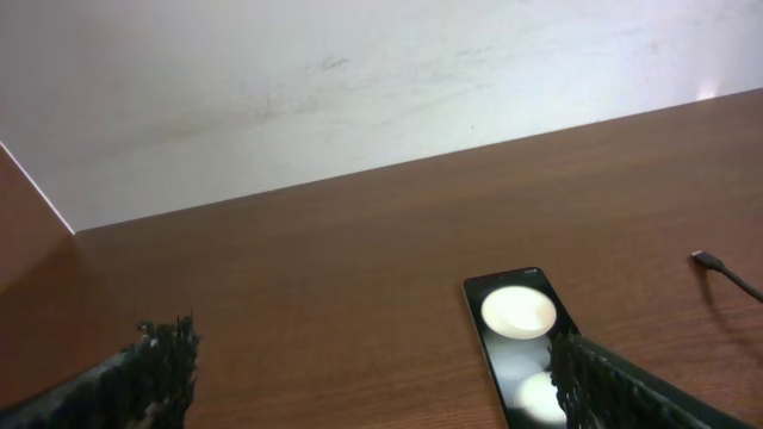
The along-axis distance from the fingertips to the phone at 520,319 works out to 16.4 centimeters.
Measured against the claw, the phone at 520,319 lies right.
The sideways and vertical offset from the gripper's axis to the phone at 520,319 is 10.8 centimeters right and 13.4 centimeters down.
